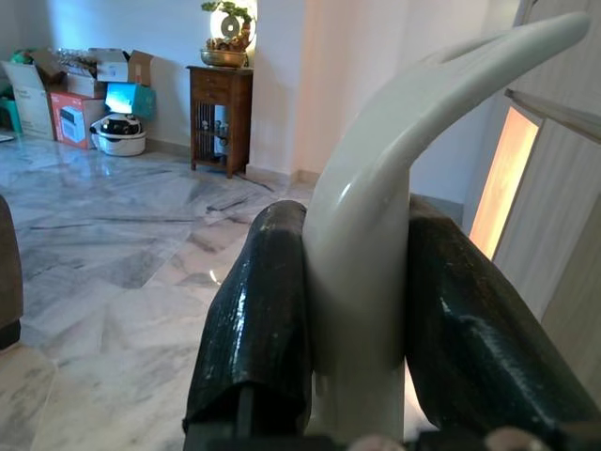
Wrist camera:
Between the dustpan handle at (376,216) and the surface at (162,426), the more distant from the lens is the surface at (162,426).
In camera coordinates, the surface at (22,290) has a depth of 101.1 cm.
The distance from the dustpan handle at (376,216) to the surface at (331,318) is 2.1 cm.
The distance from the camera to the surface at (50,344) comes out to 108.4 cm.
